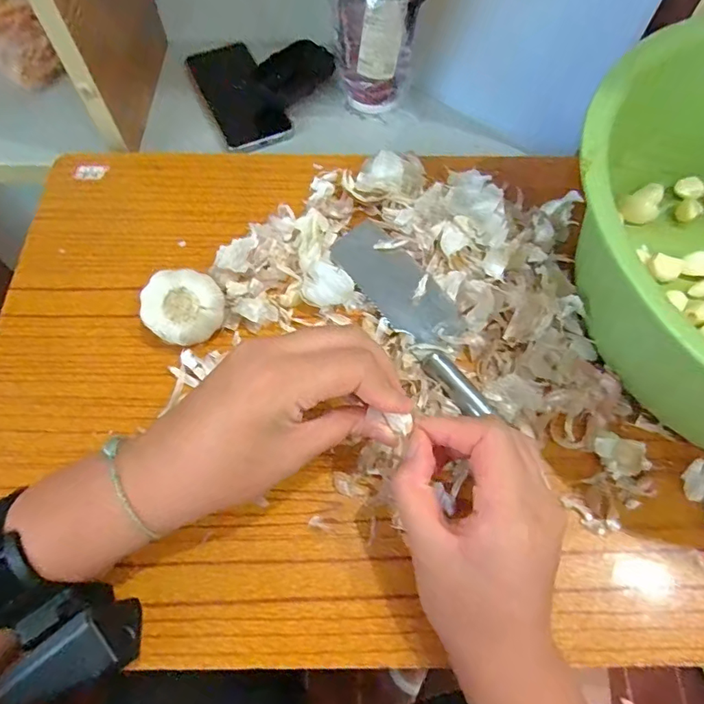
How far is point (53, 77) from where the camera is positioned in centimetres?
53.0

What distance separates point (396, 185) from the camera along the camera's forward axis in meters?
0.391

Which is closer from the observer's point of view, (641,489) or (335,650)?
(335,650)

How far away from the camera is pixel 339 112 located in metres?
0.525

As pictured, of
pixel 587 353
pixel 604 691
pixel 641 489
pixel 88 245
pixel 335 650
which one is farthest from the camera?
pixel 604 691

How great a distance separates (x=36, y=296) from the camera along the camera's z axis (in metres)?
0.380

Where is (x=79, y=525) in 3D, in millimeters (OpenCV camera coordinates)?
(-132, 84, 234)

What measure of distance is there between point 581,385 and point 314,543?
0.213 m

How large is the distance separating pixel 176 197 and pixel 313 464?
265mm

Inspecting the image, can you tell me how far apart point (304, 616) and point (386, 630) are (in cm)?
4.9

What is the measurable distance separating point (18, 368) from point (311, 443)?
0.806 feet

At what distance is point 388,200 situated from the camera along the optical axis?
15.83 inches

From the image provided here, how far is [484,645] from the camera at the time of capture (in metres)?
0.227

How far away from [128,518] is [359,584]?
0.144 metres

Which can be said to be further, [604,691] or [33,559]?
[604,691]

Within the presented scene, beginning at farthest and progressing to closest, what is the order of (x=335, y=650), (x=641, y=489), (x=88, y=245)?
(x=88, y=245), (x=641, y=489), (x=335, y=650)

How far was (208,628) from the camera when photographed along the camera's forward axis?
287 mm

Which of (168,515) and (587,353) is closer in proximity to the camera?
(168,515)

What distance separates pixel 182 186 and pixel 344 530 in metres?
0.321

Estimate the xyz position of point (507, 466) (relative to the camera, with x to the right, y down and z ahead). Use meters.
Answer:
(0.074, 0.055, 0.231)

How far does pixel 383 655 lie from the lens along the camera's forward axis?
0.282 metres

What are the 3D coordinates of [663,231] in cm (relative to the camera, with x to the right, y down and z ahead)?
(26.5, -10.2, 41.0)

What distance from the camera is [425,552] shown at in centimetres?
24.2
